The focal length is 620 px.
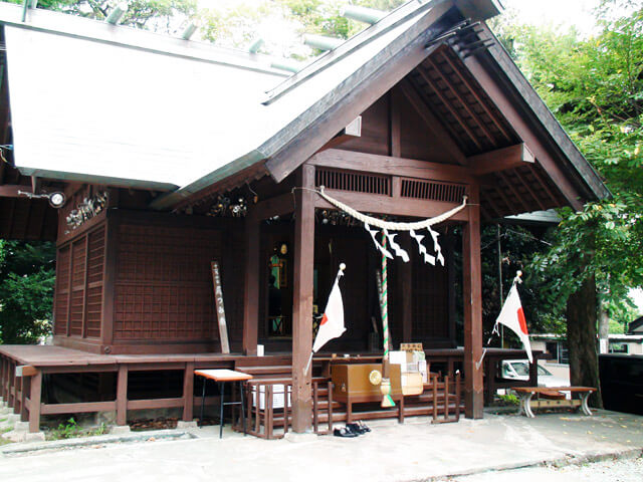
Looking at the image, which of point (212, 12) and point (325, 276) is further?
point (212, 12)

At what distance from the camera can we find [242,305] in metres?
10.5

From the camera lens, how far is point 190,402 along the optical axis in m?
8.64

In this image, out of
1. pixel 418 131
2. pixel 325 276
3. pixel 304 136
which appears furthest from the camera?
pixel 325 276

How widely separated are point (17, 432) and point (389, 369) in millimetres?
4878

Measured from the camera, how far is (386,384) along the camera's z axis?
8102 mm

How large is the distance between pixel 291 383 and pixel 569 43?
9.86m

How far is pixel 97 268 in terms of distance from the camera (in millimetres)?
10484

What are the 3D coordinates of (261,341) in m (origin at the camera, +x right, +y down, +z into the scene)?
(-1.02, 1.73, 10.59)

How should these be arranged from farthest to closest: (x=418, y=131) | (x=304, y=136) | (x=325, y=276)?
(x=325, y=276) > (x=418, y=131) > (x=304, y=136)

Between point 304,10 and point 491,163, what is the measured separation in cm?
2337

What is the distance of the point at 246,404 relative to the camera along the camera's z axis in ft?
28.0

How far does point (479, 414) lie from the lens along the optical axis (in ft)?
29.7

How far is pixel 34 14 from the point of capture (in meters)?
13.4

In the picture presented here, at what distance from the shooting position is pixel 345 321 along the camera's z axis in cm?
1131

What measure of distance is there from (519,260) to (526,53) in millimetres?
5013

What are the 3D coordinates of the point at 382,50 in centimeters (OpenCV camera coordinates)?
(75, -234, 760)

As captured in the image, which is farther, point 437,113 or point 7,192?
point 7,192

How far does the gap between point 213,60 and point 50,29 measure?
366cm

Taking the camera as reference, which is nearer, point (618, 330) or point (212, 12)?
point (212, 12)

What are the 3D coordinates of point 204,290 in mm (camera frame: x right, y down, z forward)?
(-1940, 824, 10250)

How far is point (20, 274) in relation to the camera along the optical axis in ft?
68.1

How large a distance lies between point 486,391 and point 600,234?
3546mm
